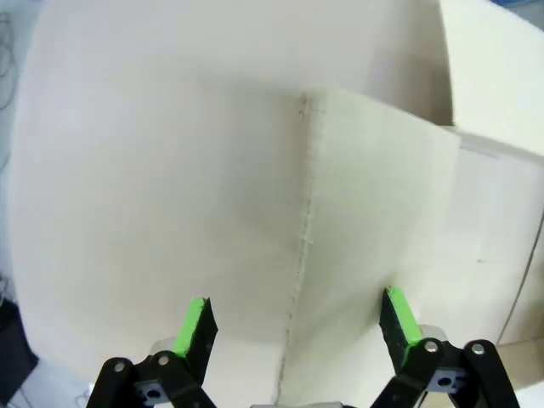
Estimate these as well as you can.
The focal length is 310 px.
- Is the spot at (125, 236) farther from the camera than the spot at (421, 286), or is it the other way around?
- the spot at (125, 236)
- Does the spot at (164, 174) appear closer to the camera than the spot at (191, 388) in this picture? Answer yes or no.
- no
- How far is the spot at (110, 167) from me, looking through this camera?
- 272 mm
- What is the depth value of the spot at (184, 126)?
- 262 mm
